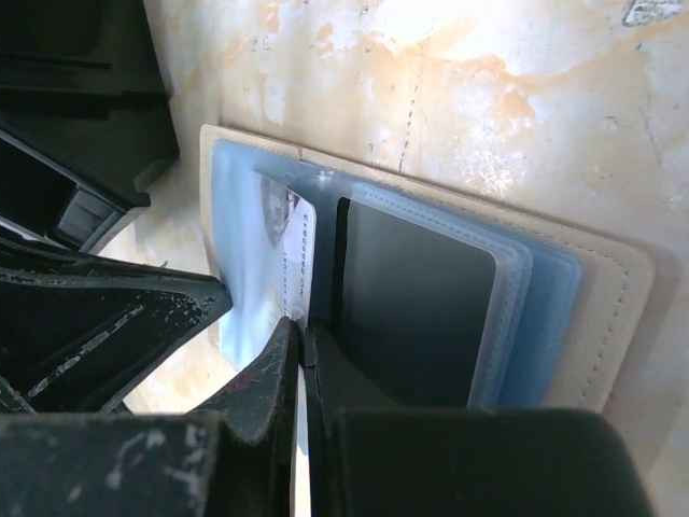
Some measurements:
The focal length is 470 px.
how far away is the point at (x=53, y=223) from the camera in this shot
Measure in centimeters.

roughly 26.2 centimeters

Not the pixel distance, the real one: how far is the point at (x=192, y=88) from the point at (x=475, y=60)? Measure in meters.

roughly 0.140 meters

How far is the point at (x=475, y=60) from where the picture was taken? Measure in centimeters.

roughly 10.4 centimeters

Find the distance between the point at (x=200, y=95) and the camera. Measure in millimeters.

roughly 196 millimeters

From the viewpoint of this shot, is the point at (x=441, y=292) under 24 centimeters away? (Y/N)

Y

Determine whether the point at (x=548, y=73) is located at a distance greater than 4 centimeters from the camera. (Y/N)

Y

